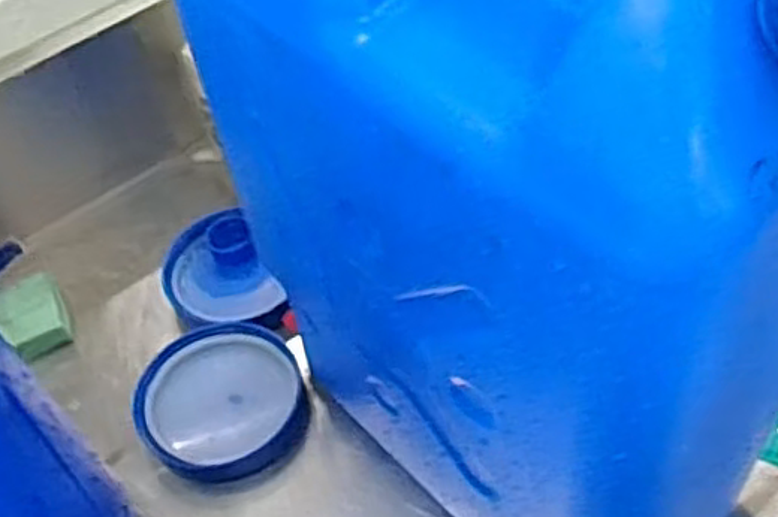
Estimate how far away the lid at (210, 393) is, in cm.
66.5
